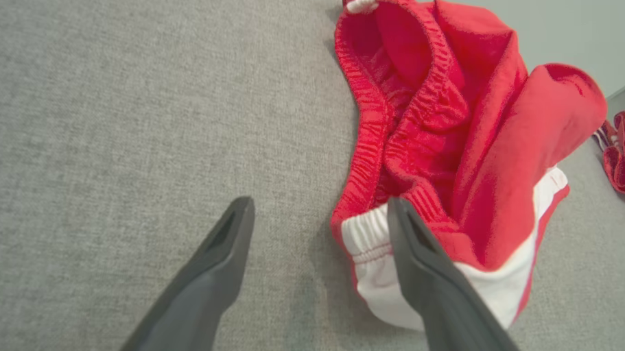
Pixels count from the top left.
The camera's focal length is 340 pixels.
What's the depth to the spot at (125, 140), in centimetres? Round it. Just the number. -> 13
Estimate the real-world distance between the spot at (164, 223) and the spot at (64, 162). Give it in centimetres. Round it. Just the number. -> 4
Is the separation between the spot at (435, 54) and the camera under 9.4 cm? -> No.
